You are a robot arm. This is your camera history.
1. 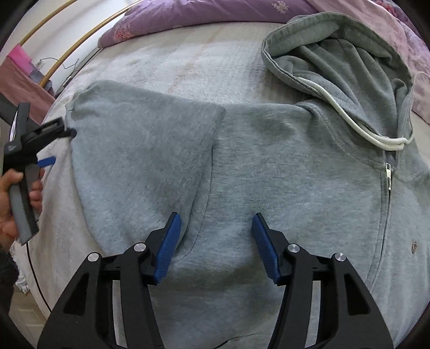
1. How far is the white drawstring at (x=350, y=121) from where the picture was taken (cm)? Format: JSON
{"result_cm": 11.1}
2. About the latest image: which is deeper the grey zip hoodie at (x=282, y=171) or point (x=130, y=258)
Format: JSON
{"result": "grey zip hoodie at (x=282, y=171)"}
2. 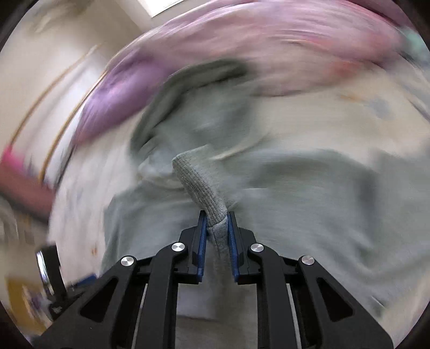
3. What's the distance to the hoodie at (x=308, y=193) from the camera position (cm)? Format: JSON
{"result_cm": 15.2}
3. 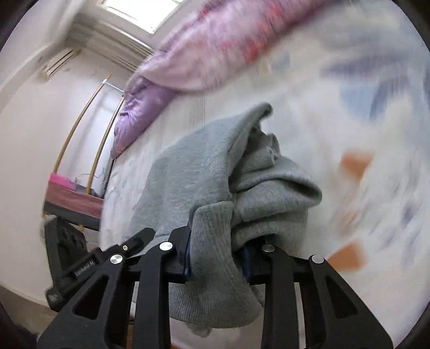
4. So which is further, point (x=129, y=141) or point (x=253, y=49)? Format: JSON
{"result": "point (x=129, y=141)"}
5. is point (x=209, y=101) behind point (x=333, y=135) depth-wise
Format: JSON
{"result": true}
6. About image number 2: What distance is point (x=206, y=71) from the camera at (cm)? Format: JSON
{"result_cm": 29.6}
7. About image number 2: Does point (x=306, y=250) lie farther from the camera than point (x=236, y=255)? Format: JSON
{"result": true}
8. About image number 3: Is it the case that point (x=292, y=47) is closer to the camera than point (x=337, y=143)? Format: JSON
{"result": false}
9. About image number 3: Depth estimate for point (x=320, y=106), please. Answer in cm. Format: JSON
{"result_cm": 21.8}
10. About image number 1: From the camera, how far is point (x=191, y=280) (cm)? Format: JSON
{"result_cm": 10.1}
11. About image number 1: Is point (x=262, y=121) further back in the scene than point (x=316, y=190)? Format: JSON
{"result": true}
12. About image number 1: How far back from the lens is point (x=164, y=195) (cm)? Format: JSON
{"result_cm": 13.0}
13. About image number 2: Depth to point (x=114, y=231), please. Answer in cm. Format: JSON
{"result_cm": 20.8}
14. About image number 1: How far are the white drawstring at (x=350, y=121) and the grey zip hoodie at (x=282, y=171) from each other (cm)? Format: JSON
{"result_cm": 9.2}
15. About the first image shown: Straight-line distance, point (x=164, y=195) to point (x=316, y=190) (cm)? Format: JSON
{"result_cm": 11.9}
